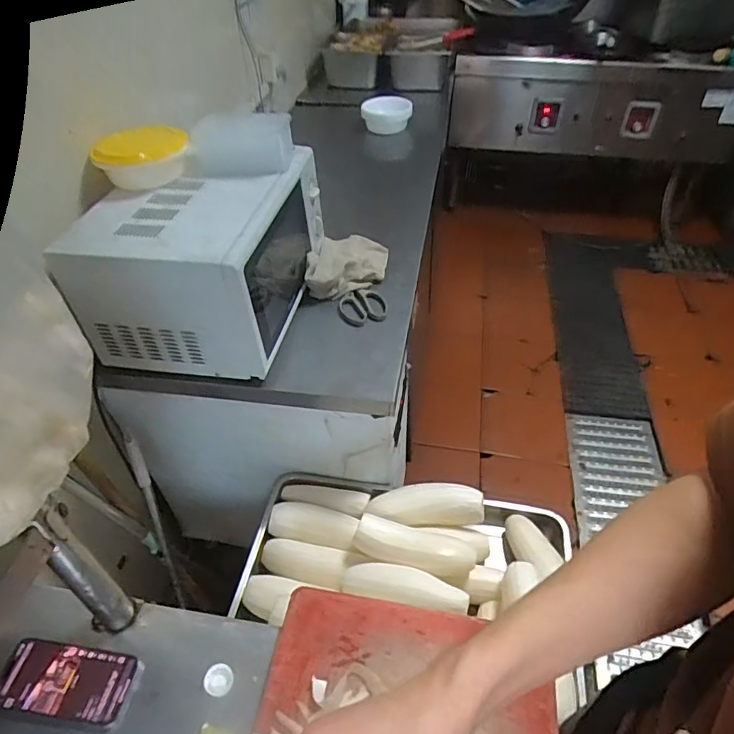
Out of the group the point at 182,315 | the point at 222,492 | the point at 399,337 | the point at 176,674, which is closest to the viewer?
the point at 176,674

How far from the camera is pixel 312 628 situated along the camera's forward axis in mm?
591

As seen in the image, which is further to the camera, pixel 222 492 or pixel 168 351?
pixel 222 492

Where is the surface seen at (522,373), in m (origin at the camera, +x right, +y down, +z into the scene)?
(0.587, 0.025, 1.963)

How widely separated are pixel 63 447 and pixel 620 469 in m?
1.686

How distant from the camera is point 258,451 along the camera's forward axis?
1090mm

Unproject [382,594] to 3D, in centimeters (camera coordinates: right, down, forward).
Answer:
(2.5, 36.6, 83.9)

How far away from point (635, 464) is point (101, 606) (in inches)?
63.10

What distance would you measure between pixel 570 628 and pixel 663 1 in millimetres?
2595

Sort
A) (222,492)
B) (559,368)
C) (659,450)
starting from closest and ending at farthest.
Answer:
(222,492), (659,450), (559,368)

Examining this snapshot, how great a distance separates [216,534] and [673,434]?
1514 mm

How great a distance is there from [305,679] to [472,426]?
55.97 inches

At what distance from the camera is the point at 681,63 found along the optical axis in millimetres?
2166

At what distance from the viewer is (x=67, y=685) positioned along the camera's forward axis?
22.23 inches

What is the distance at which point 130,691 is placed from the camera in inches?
22.38

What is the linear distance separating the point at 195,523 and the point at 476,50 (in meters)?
2.362

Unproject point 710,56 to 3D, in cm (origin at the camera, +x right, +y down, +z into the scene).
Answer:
(142.1, -128.3, 214.8)

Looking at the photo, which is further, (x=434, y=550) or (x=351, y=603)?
(x=434, y=550)

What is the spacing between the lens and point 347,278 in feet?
3.666

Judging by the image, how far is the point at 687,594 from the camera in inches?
13.46

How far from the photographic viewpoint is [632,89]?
2.219 metres

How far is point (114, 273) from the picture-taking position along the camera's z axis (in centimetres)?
81.2

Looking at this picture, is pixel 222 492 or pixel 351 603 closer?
pixel 351 603
